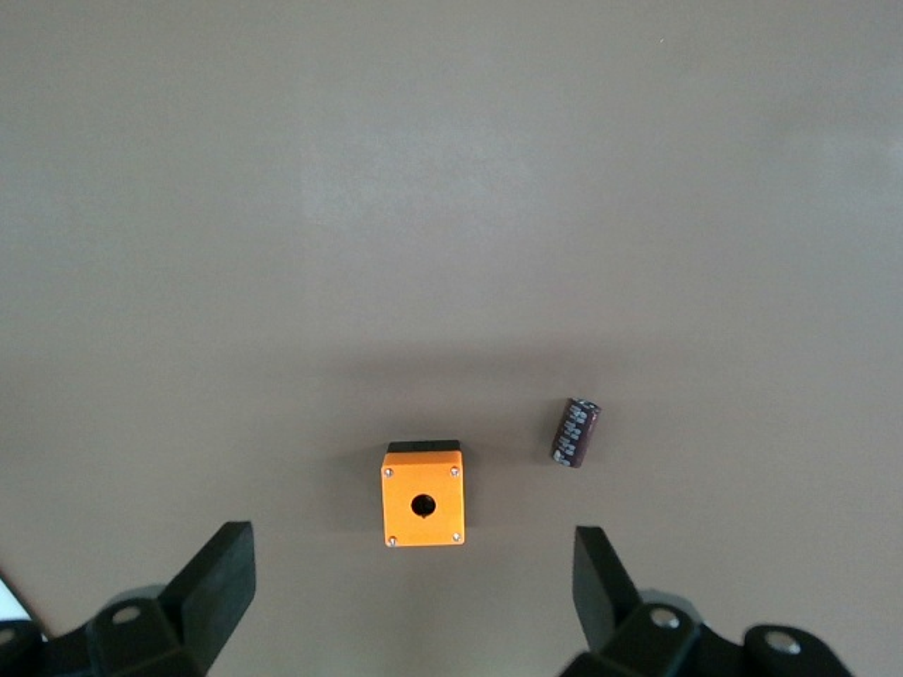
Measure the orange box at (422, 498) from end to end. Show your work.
True size ≈ 9.5 cm
Edges: (421, 442), (424, 545)
Size in pixels = √((424 − 421)² + (545 − 442)²) = 103 px
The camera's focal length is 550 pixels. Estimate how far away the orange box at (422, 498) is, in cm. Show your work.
Depth = focal length × true size ÷ size in pixels = 550 × 9.5 ÷ 103 = 50.7 cm
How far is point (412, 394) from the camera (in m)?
0.535
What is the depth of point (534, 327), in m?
0.527
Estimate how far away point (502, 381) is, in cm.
53.5
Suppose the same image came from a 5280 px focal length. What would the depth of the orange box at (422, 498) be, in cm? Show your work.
Depth = focal length × true size ÷ size in pixels = 5280 × 9.5 ÷ 103 = 487.0 cm
